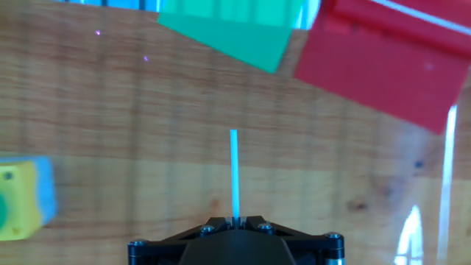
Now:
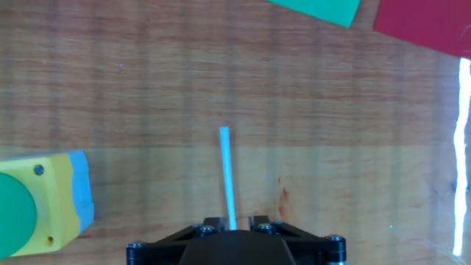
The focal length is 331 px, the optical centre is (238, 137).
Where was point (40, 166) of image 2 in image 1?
[9, 173]
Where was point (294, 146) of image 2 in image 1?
[223, 164]
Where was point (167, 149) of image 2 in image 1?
[117, 160]
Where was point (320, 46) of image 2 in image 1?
[250, 85]
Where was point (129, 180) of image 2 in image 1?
[83, 183]
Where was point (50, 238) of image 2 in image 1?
[15, 230]
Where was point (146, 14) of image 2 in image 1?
[106, 47]
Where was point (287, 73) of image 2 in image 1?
[221, 105]
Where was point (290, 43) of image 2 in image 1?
[226, 81]
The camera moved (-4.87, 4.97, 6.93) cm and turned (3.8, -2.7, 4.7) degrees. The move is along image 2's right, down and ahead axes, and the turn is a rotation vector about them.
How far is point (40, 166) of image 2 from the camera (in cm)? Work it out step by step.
Match in image 1: (9, 173)
Lens distortion: small
With the camera's turn undone = (9, 173) rotated by (-3.8, 2.7, -4.7) degrees = (33, 212)
Disparity in y = 212 - 166 = 46 px
Pixels from centre = 212 - 137 = 75 px
Depth = (focal length × move down - pixels from centre × move ahead) / disparity = (331 × 4.97 - 75 × 6.93) / 46 = (1645.07 - 519.75) / 46 = 1125.32 / 46 = 24.5 cm
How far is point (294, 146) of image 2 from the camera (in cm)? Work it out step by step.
Match in image 1: (223, 164)
Lens distortion: small
With the camera's turn undone = (223, 164) rotated by (-3.8, 2.7, -4.7) degrees = (242, 187)
Disparity in x = 242 - 294 = -52 px
Pixels from centre = 242 - 238 = 4 px
Depth = (focal length × move right - pixels from centre × move ahead) / disparity = (331 × (-4.87) - 4 × 6.93) / (-52) = (-1611.97 - 27.72) / (-52) = -1639.69 / (-52) = 31.5 cm
